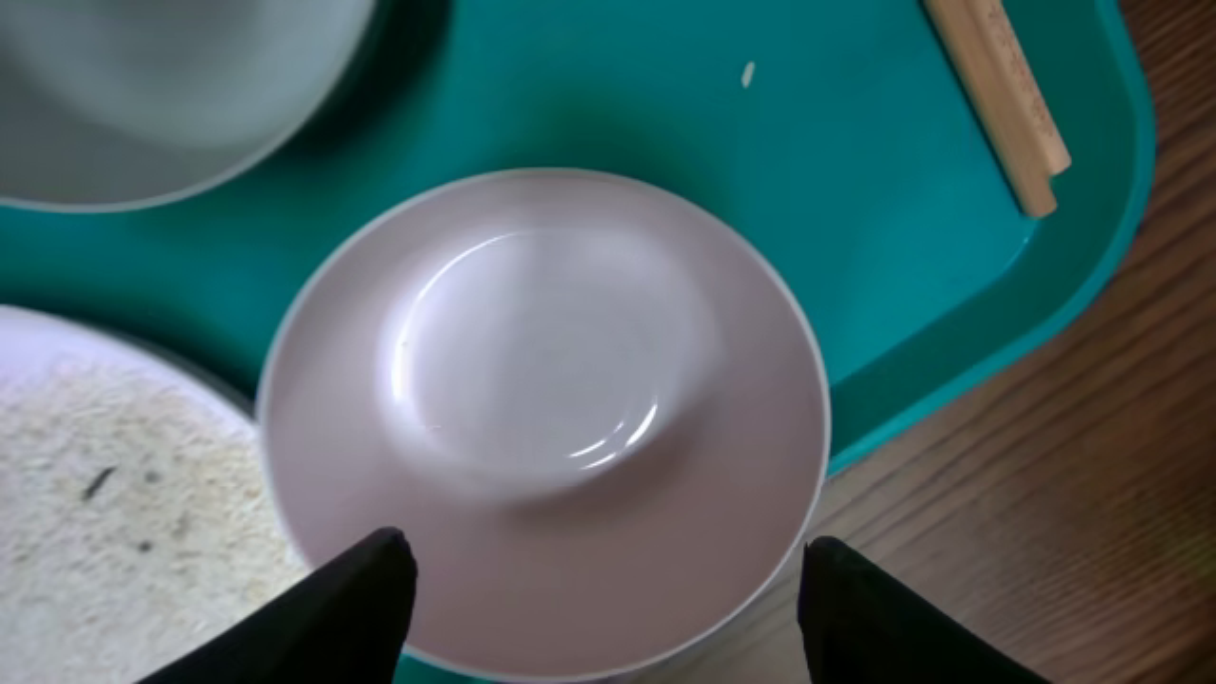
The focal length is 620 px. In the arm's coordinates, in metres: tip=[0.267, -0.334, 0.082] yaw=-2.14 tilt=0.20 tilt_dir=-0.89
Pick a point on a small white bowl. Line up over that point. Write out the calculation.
Small white bowl: at (542, 396)
Going straight down, the gripper lands at: (589, 393)
Error right in the picture ≈ -0.012 m
Error up in the picture ≈ -0.001 m
Picture right, in the arm's axes = (cos(yaw), sin(yaw)) = (cos(-2.14), sin(-2.14)) = (-0.539, -0.842)
Picture up, in the arm's axes = (-sin(yaw), cos(yaw)) = (0.842, -0.539)
Move = error right * picture right + error up * picture up = -0.012 * (-0.539, -0.842) + (-0.001) * (0.842, -0.539) = (0.006, 0.011) m
Goal = tip + move = (0.267, -0.334) + (0.006, 0.011) = (0.273, -0.323) m
Distance to move = sqrt(0.006^2 + 0.011^2) = 0.013 m
Lined up to begin with (within 0.02 m)? 0.013 < 0.02, so yes
